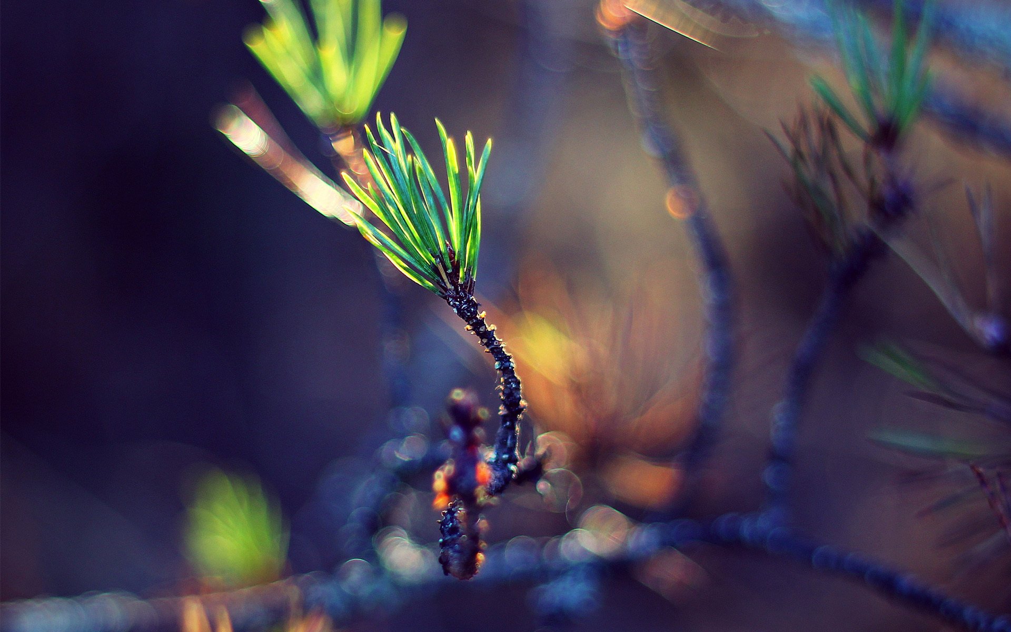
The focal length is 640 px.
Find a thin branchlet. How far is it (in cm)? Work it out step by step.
Location: (695, 227)
Edge pixels: (623, 8), (683, 502)
Span in the image = sqrt((683 - 623)^2 + (502 - 8)^2) = 498 px
Physical span: about 13.6 cm
Distance = focal length * physical span / span in the image = 640 * 13.6 / 498 = 17.5 cm
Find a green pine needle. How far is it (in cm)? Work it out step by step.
Location: (424, 206)
Edge pixels: (389, 115), (456, 289)
Span in the image = sqrt((456 - 389)^2 + (289 - 115)^2) = 186 px
Physical span: about 3.3 cm
Distance = focal length * physical span / span in the image = 640 * 3.3 / 186 = 11.4 cm
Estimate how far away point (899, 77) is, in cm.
13.3
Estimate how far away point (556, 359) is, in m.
0.219
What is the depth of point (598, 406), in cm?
21.7
